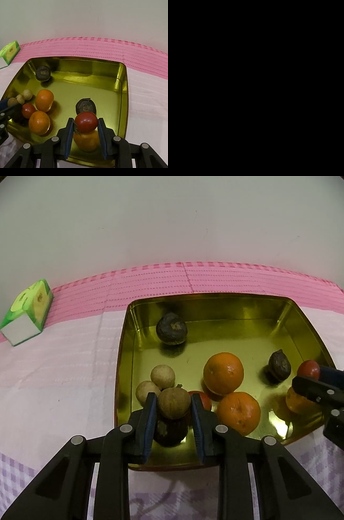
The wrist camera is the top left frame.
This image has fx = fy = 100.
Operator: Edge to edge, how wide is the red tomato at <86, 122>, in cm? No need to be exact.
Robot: About 3 cm.
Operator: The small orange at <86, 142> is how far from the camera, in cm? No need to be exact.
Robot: 12 cm.
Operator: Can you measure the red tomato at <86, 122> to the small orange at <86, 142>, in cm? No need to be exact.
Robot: About 3 cm.
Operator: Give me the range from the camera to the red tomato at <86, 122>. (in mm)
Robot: 107 mm from the camera.
